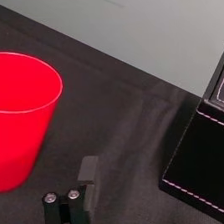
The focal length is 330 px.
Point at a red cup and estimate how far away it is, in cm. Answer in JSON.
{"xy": [7, 119], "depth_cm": 18.1}
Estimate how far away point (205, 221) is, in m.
0.259
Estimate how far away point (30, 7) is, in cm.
79.2
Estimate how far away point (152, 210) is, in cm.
25.4
